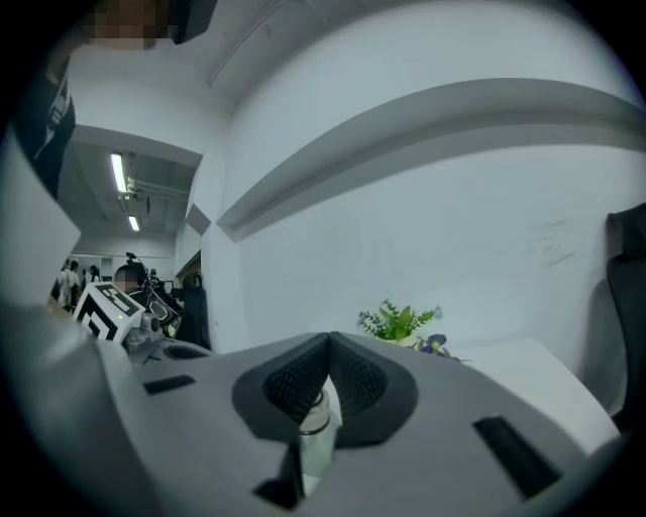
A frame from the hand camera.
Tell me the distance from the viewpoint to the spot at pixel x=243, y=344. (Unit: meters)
1.014 m.
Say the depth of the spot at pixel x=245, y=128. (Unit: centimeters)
88.1 cm.
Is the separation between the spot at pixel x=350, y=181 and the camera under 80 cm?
Yes.
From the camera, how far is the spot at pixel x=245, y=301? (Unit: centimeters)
101.9 cm.
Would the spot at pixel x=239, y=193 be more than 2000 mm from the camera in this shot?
No.
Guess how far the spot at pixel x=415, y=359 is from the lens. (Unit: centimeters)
6.4 cm.
